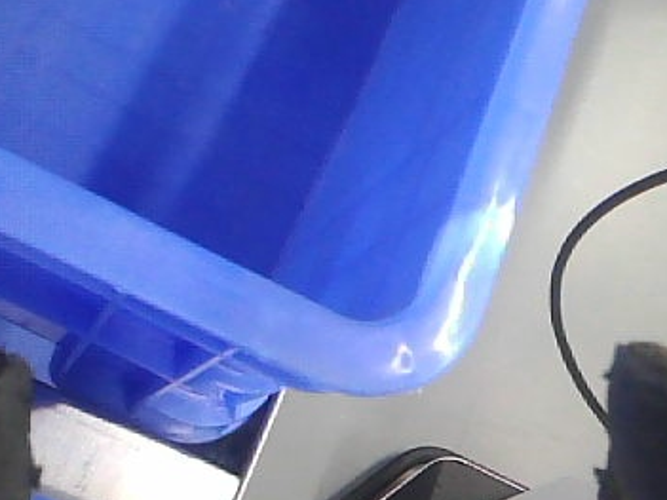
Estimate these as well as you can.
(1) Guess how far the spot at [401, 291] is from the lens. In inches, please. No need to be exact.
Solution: about 8 inches
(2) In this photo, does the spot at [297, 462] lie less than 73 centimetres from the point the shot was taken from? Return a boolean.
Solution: false
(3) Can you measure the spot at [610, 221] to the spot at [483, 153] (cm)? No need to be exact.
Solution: about 117 centimetres
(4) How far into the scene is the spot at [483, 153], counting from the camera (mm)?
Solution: about 213 millimetres
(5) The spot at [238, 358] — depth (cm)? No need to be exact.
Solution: about 20 centimetres
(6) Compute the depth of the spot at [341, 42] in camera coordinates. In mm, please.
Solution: about 401 millimetres
